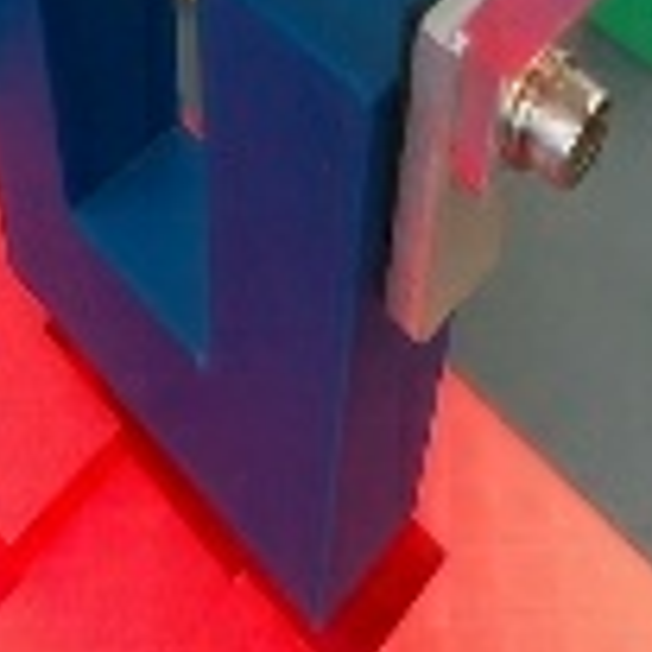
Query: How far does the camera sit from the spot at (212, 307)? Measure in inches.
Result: The spot at (212, 307) appears at a camera distance of 7 inches.
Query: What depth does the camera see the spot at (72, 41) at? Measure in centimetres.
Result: The range from the camera to the spot at (72, 41) is 17 centimetres.
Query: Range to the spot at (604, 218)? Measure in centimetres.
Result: The estimated depth of the spot at (604, 218) from the camera is 34 centimetres.
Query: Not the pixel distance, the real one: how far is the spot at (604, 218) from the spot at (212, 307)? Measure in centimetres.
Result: The spot at (604, 218) and the spot at (212, 307) are 21 centimetres apart.
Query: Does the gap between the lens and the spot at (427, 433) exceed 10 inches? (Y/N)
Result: N
